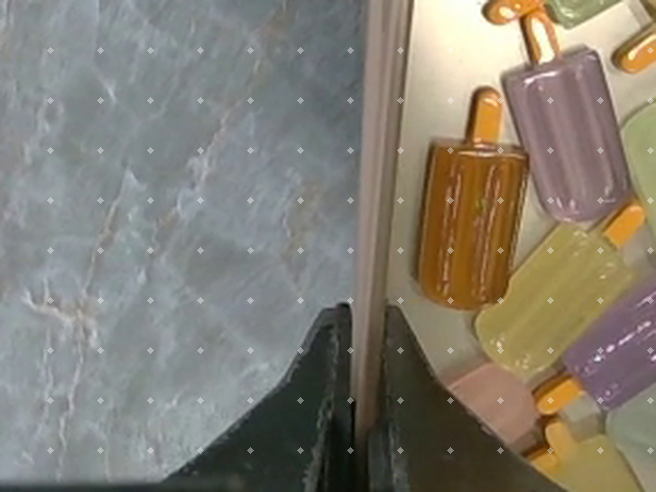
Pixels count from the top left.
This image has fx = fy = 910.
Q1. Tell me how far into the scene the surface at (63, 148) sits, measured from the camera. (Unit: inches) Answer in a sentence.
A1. The z-distance from the camera to the surface at (63, 148) is 8.7 inches.

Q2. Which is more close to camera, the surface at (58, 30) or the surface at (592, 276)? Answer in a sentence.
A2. Comparing how far the surface at (58, 30) and the surface at (592, 276) are from the camera, the nearer is the surface at (592, 276).

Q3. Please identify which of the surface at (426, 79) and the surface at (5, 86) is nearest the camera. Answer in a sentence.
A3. Of the surface at (5, 86) and the surface at (426, 79), the one nearer the lens is the surface at (426, 79).

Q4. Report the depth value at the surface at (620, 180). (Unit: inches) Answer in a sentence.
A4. The camera sees the surface at (620, 180) at a depth of 5.6 inches.

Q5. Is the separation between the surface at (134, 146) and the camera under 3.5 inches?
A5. no

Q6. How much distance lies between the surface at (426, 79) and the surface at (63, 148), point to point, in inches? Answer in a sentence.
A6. The distance from the surface at (426, 79) to the surface at (63, 148) is 4.4 inches.

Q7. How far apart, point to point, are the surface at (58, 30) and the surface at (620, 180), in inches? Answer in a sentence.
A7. Taking depth into account, the surface at (58, 30) and the surface at (620, 180) are 5.3 inches apart.

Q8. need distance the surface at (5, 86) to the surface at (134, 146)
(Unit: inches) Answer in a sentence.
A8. The vector from the surface at (5, 86) to the surface at (134, 146) has a length of 1.4 inches.

